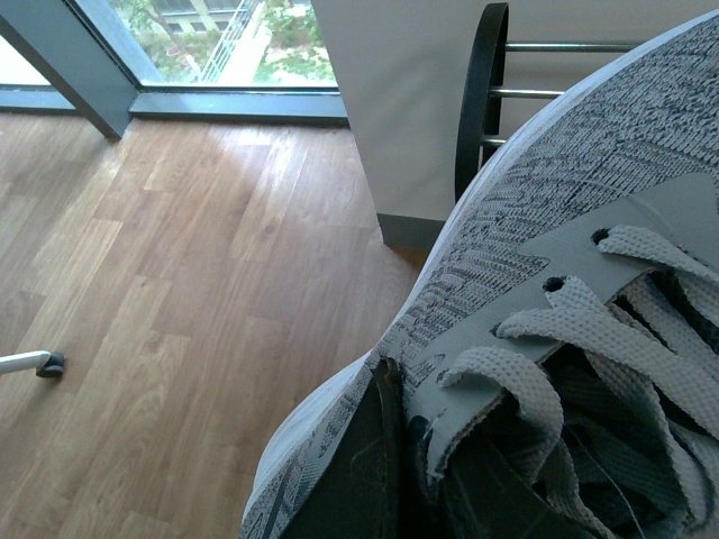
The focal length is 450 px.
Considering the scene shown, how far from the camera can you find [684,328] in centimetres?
8.2

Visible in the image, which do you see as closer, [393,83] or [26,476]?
[393,83]

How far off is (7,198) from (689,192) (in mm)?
1535

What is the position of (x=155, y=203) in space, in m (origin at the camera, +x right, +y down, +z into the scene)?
(-0.492, -0.176, 1.077)

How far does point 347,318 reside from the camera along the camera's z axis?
0.84 m

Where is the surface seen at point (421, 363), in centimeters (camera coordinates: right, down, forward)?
(1.2, 1.7, 8.8)

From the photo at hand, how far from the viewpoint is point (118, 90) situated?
3.791ft

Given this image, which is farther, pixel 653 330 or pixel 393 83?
pixel 393 83

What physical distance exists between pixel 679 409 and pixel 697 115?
0.201ft

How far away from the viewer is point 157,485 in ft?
2.49

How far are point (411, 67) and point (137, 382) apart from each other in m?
0.74

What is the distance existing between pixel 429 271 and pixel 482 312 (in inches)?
1.09

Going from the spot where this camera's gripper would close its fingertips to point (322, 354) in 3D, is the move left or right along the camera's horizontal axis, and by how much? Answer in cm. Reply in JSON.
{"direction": "left", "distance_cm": 7.5}

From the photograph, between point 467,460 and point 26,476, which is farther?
point 26,476

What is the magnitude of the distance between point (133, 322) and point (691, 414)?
39.59 inches

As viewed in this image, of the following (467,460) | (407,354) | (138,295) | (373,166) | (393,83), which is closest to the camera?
(467,460)

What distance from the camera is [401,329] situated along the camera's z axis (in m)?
0.10

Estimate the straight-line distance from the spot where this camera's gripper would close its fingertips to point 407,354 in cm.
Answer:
0.9

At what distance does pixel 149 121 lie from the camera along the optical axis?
48.26 inches

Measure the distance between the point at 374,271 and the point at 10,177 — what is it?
3.640 ft

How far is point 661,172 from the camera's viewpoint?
8.9 cm

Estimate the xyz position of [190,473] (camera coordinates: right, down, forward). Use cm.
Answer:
(-28.8, 33.5, 75.9)

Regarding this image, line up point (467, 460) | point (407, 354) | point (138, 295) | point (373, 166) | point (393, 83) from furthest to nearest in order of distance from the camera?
point (138, 295) > point (373, 166) > point (393, 83) > point (407, 354) > point (467, 460)

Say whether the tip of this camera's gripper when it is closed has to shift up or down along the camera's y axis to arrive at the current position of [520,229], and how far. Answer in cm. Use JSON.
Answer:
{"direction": "up", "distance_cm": 3.2}

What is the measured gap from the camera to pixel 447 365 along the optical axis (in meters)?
0.08

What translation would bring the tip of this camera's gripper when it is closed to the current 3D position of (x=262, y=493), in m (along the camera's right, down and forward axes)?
(-0.034, 0.035, 0.014)

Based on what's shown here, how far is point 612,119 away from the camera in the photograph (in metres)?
0.10
